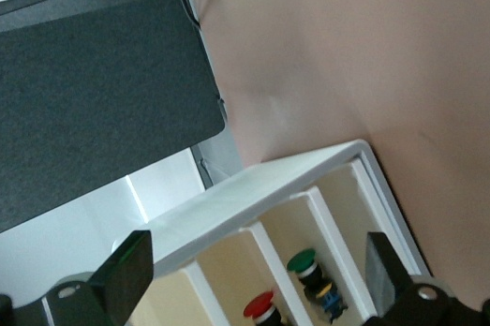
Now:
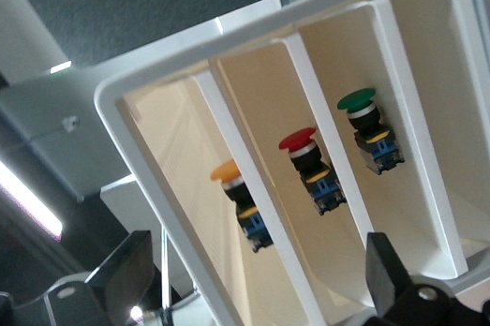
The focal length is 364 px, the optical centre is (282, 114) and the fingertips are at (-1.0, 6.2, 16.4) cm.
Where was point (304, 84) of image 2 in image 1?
[267, 259]
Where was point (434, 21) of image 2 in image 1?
[348, 194]
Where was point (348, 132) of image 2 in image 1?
[301, 290]
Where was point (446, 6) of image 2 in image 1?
[354, 183]
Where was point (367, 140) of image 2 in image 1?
[317, 295]
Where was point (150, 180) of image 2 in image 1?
out of view
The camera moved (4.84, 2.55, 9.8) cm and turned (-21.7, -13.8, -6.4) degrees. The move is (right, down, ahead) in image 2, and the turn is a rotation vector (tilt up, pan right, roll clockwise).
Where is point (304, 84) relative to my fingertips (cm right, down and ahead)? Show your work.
In image 1: (267, 259)
Lens distortion: small
With the camera's turn undone = (267, 259) rotated by (21.7, 13.8, 6.4) degrees = (347, 117)
Shift in x = 347 − 304 = 43 px
Pixels from centre = 347 − 282 = 65 px
Depth = (focal length × move right − pixels from centre × move ahead) ÷ shift = (364 × 4.84 − 65 × 9.8) ÷ 43 = (1761.76 − 637) ÷ 43 = 1124.76 ÷ 43 = 26.2 cm
Right of the camera = (x − centre x) × depth ÷ focal length = (304 − 282) × 26.2 ÷ 364 = 1.6 cm
Down from the camera = (y − centre y) × depth ÷ focal length = (84 − 114) × 26.2 ÷ 364 = -2.2 cm
From the fingertips = (right, down, depth) − fingertips = (1.6, -2.2, 26.2) − (-1.0, 6.2, 16.4) = (2.6, -8.4, 9.8) cm
Between the fingers? no
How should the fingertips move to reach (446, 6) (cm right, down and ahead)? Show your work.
In image 1: (354, 183)
Lens distortion: small
With the camera's turn undone = (354, 183) rotated by (21.7, 13.8, 6.4) degrees = (451, 57)
Shift in y = 57 − 6 = 51 px
Pixels from centre = 57 − 114 = -57 px
Depth = (focal length × move down − pixels from centre × move ahead) ÷ shift = (364 × 2.55 − (-57) × 9.8) ÷ 51 = (928.2 − (-558.6)) ÷ 51 = 1486.8 ÷ 51 = 29.2 cm
Right of the camera ≈ 13.3 cm
Down from the camera ≈ -8.8 cm
From the fingertips = (right, down, depth) − fingertips = (13.3, -8.8, 29.2) − (-1.0, 6.2, 16.4) = (14.3, -15.0, 12.8) cm
Between the fingers? no
